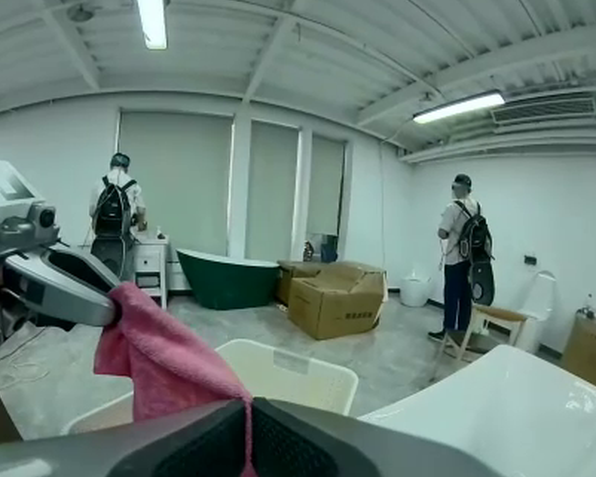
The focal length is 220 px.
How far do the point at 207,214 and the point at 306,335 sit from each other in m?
2.18

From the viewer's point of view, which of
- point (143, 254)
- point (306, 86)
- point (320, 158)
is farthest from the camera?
point (320, 158)

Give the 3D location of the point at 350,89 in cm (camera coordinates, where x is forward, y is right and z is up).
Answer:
(308.5, 79.2, 210.9)

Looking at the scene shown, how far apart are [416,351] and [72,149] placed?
15.741ft

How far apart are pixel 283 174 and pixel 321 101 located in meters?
1.29

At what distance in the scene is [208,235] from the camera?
3.15 m

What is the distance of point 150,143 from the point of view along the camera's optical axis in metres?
2.69

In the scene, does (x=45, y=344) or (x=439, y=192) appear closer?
(x=45, y=344)

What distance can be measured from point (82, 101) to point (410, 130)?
518.2 centimetres

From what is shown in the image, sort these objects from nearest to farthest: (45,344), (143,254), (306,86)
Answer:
1. (45,344)
2. (143,254)
3. (306,86)

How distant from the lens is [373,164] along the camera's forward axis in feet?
13.85

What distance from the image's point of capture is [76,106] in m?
2.05

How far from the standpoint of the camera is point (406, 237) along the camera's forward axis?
4.67 m

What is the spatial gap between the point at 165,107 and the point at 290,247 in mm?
2802

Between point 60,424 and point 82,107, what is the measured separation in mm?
3683

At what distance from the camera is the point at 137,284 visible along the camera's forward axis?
2.15 m

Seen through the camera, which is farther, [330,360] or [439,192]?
[439,192]

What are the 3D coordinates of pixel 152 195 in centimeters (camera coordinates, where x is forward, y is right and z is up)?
(272.7, -195.6, 67.7)

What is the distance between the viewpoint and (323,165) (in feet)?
12.99

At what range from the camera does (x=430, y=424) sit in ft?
1.28

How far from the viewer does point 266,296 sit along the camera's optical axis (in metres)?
2.90

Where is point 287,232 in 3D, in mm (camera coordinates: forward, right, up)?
(3683, -163, 99)
